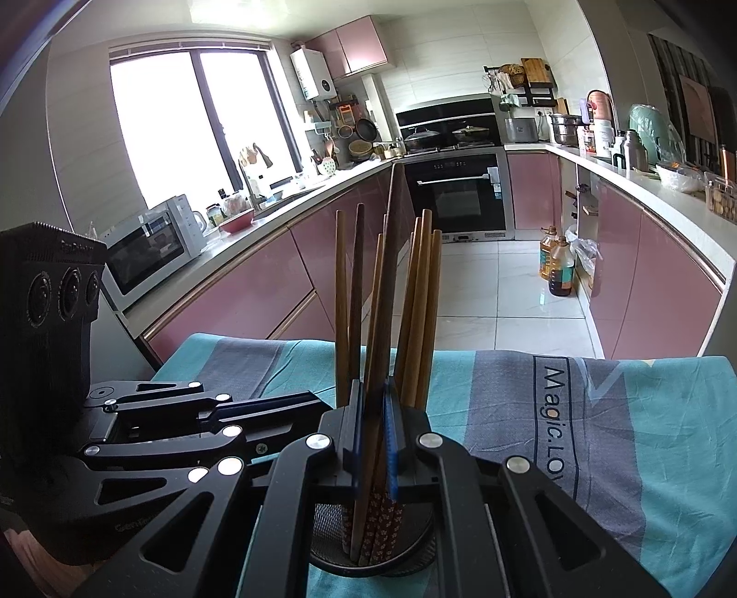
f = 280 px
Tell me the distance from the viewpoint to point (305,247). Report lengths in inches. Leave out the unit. 45.0
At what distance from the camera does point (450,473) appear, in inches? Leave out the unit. 2.5
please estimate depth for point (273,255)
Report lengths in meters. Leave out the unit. 0.977
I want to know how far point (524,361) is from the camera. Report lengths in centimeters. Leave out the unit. 24.2
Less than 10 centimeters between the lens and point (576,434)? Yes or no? no
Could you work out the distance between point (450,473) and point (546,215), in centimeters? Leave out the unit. 225.2
